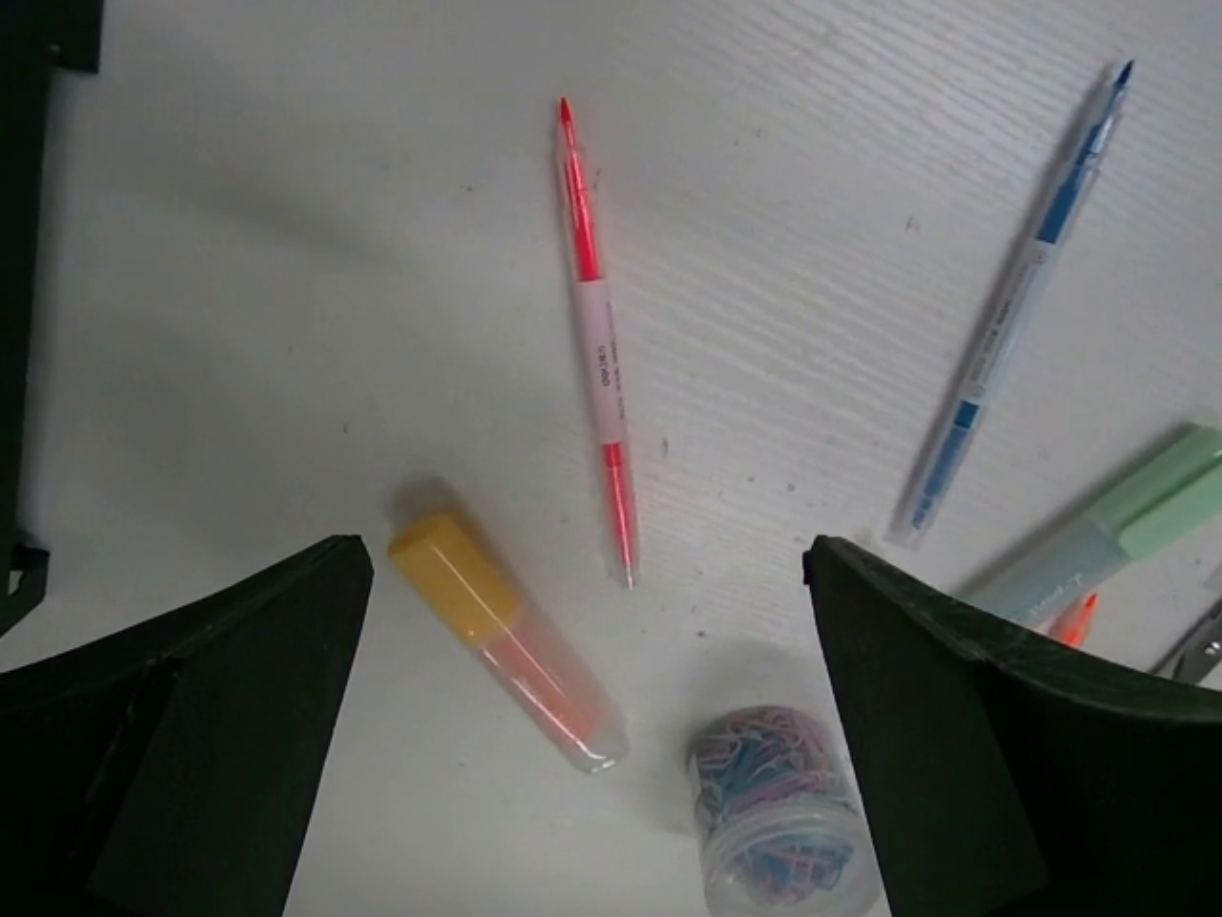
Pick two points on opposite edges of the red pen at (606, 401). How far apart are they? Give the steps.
Physical size: about 14.8 cm
Edge pixels: (564, 99), (632, 586)
Size in the image = sqrt((632 - 564)^2 + (586 - 99)^2) = 492 px
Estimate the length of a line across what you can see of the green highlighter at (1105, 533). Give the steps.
Physical size: about 2.0 cm
Edge pixels: (1088, 509), (1127, 563)
Size in the image = sqrt((1127 - 1088)^2 + (563 - 509)^2) = 67 px
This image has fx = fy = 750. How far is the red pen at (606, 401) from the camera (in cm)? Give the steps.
Distance = focal length * physical size / size in the image = 750 * 14.8 / 492 = 22.6 cm
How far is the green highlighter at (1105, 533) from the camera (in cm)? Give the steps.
Distance = focal length * physical size / size in the image = 750 * 2.0 / 67 = 22.4 cm
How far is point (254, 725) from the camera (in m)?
0.104
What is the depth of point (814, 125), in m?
0.195
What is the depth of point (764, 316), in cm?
21.6
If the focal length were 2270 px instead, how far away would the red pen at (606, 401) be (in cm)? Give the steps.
Distance = focal length * physical size / size in the image = 2270 * 14.8 / 492 = 68.3 cm
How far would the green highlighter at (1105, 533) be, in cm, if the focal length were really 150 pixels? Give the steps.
Distance = focal length * physical size / size in the image = 150 * 2.0 / 67 = 4.5 cm
